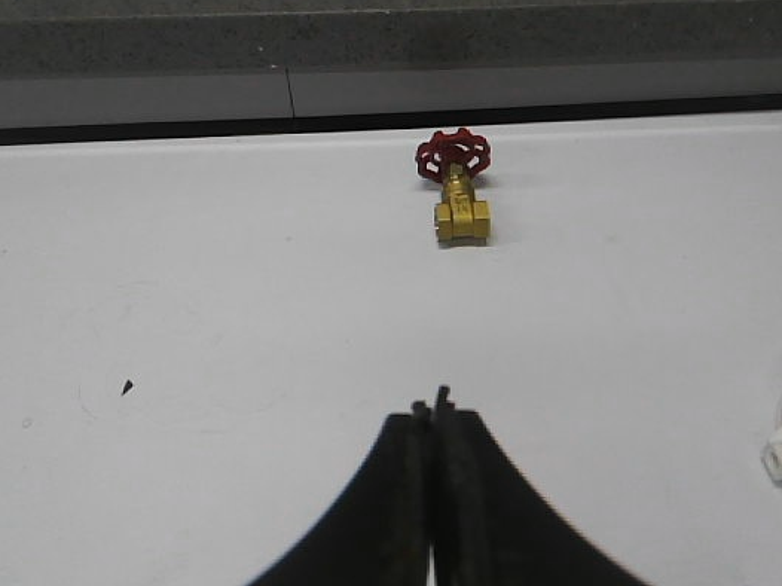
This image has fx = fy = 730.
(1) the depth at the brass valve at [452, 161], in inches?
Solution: 19.3 inches
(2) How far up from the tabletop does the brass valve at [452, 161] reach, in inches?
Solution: 1.5 inches
